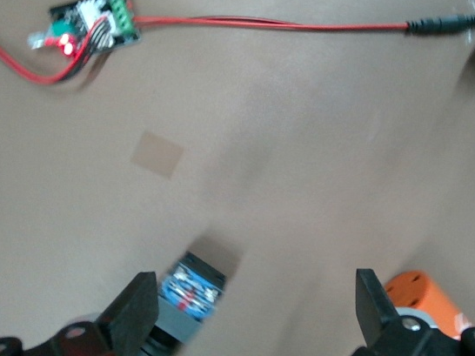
**what correction lines the end effector up with the small circuit board at (90, 23)? horizontal and vertical**
left by 113 mm / up by 140 mm

**Estimate the left/right move needed to align the gripper with the black-and-blue button at (191, 287).**
left by 43 mm

**Distance the end effector must still advance to come level with the black-and-blue button at (191, 287)?**
about 37 mm

